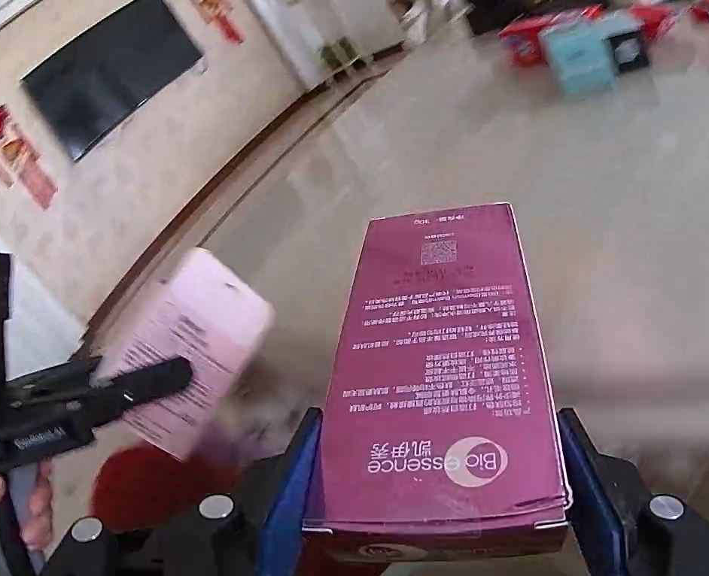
Prompt: How much distance separates the camera from the pale pink box at 194,350 in cm?
Response: Approximately 23.0 cm

Prompt: For this image, determine the depth of the magenta box at 442,365. (in cm)
Response: Approximately 11.1 cm

Prompt: Let me know the depth of the desk at 698,229. (in cm)
Response: Approximately 17.6 cm

Prompt: Which one is closer up, the point at 439,263 or the point at 619,489?
Response: The point at 619,489

Prompt: What depth does the camera see the point at 465,381 at in cm?
Response: Approximately 10.5 cm

Prompt: Which of these two is further from the camera: the point at 326,95, the point at 84,270?
Response: The point at 326,95

Prompt: What's the distance from my viewpoint to the point at 448,213 in cm?
Response: Approximately 15.4 cm

